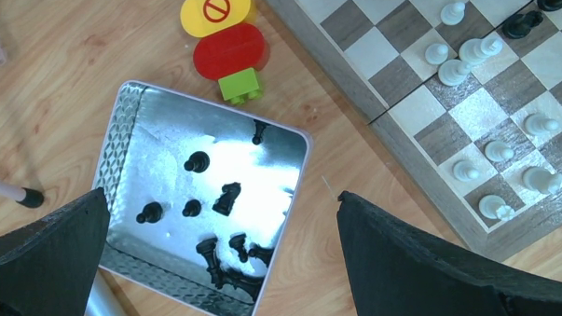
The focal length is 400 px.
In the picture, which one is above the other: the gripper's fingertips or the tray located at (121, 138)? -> The tray located at (121, 138) appears above the gripper's fingertips in the picture.
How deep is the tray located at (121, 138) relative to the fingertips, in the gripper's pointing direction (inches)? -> The tray located at (121, 138): 6.8 inches.
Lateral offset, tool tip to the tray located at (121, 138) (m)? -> Best guess: 0.099 meters left.
